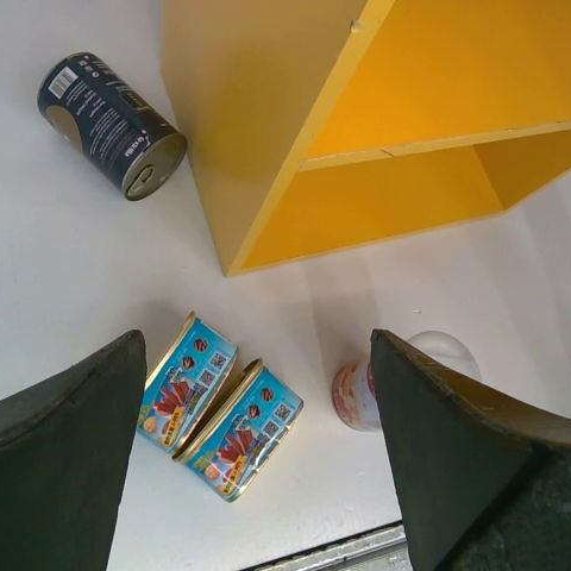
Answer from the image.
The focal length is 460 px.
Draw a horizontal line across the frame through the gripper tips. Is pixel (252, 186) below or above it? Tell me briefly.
In the frame, pixel (252, 186) is above the gripper tips.
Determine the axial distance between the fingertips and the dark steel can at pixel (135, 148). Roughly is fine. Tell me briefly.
Approximately 9 inches.
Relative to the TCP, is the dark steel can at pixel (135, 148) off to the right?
no
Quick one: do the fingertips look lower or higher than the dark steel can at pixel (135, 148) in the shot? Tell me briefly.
The fingertips are lower in the shot.
